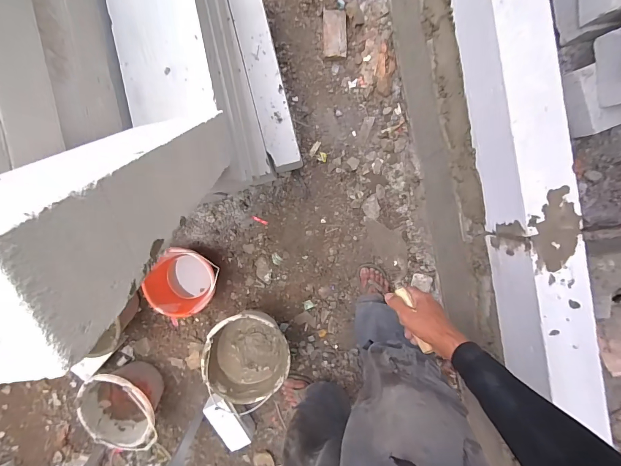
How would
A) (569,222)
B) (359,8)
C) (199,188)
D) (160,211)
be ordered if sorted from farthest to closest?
(359,8) → (569,222) → (199,188) → (160,211)

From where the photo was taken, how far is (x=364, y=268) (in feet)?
3.840

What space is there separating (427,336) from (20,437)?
5.482ft

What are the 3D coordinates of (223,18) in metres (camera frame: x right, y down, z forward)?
(-0.230, -0.557, 0.859)

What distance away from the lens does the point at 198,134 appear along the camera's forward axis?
48.8 centimetres

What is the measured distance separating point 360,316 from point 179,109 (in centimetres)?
81.7

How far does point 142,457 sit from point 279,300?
2.672 ft

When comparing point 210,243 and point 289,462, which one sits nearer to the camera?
point 289,462

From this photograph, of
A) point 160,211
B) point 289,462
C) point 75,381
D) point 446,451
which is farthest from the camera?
point 75,381

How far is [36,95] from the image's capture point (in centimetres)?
47.0

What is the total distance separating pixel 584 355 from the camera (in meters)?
0.654

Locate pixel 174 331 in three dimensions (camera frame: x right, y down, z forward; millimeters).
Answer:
(-504, 362, 1203)

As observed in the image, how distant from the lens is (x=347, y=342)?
3.960ft

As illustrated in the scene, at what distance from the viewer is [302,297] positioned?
1.196 metres

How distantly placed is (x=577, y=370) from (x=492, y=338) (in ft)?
0.709

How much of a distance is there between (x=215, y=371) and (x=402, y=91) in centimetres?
107.4

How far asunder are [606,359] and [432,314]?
1091 millimetres

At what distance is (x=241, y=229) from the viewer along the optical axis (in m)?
1.166

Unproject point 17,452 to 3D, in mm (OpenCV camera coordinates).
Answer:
(-1177, 882, 1275)

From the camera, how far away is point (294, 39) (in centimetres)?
108.8

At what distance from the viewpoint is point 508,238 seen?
0.729 meters

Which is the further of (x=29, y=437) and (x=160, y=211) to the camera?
(x=29, y=437)

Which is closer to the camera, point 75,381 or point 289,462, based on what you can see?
point 289,462
